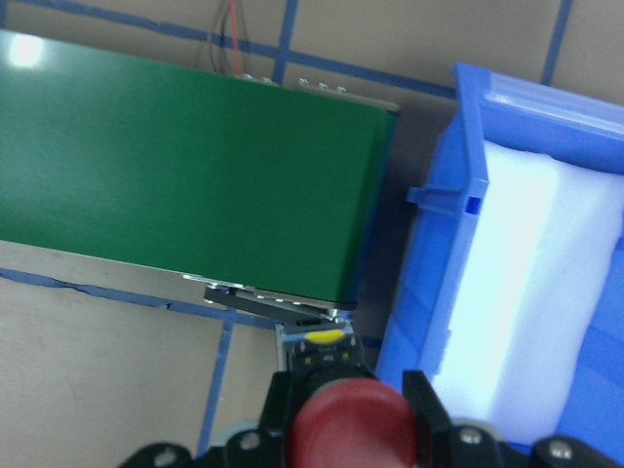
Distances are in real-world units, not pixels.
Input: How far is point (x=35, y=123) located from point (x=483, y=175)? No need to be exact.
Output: 31 cm
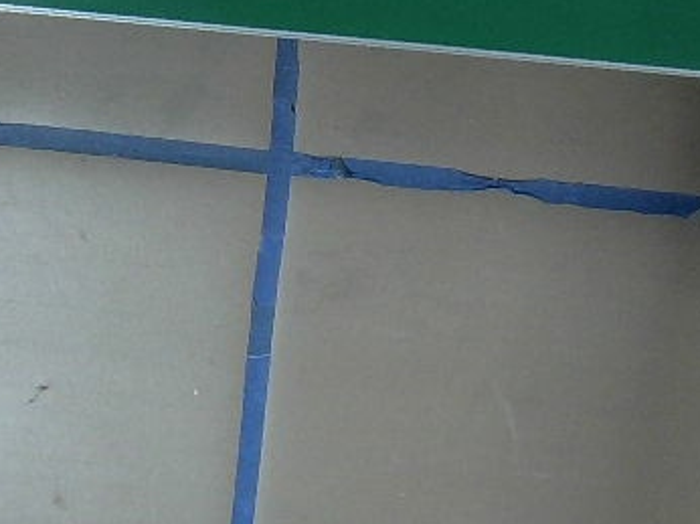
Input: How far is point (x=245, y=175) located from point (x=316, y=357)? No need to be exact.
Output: 8 cm
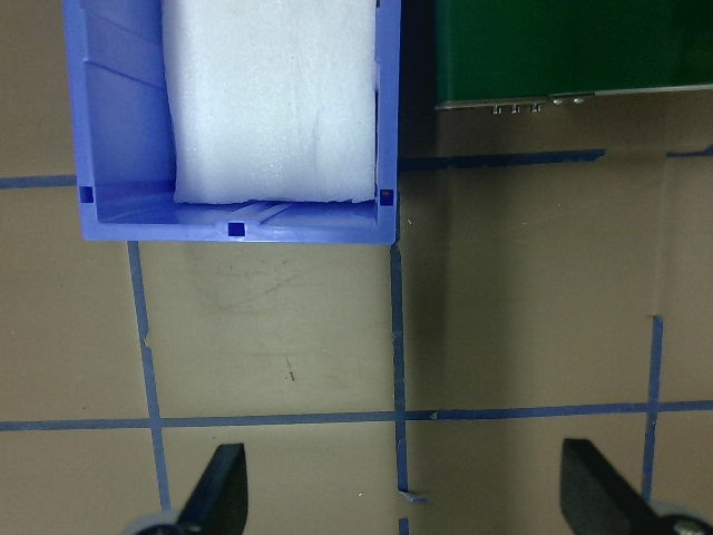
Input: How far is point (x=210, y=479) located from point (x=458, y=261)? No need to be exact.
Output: 37 cm
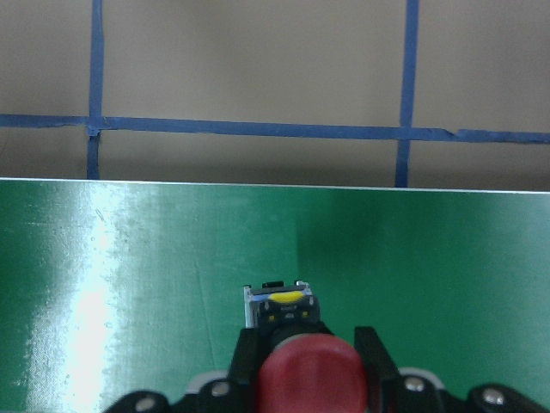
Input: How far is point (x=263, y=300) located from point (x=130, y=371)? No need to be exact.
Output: 13 cm
